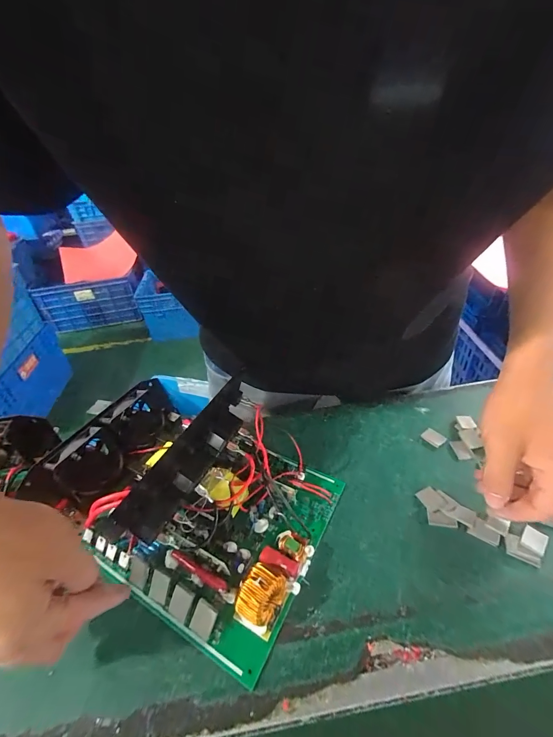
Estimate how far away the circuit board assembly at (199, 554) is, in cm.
33.5
